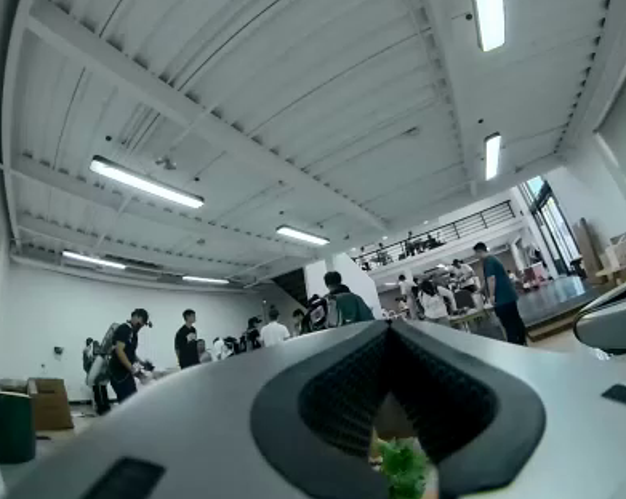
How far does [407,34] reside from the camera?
1.196 metres

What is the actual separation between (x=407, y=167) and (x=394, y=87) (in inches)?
55.70

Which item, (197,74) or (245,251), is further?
(245,251)

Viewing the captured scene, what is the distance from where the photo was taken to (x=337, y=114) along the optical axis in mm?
1991

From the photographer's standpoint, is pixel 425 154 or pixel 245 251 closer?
pixel 425 154

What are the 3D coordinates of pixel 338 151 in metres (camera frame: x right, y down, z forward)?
(0.248, -1.082, 2.528)

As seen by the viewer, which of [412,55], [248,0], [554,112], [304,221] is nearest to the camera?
[248,0]

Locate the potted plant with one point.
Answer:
[404,475]

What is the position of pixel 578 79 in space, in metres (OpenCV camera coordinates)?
(2.985, -1.909, 1.224)

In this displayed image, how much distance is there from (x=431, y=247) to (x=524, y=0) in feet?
17.353

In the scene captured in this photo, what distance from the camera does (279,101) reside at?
1.831 meters

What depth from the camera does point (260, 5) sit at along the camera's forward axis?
3.465 feet

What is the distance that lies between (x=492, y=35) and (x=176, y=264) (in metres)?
5.841

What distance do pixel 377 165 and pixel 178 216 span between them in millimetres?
2883

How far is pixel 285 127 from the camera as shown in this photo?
2.129 meters

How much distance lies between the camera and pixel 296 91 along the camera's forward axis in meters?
1.739

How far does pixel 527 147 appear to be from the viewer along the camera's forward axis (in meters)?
2.576

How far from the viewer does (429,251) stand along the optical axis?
545.6cm
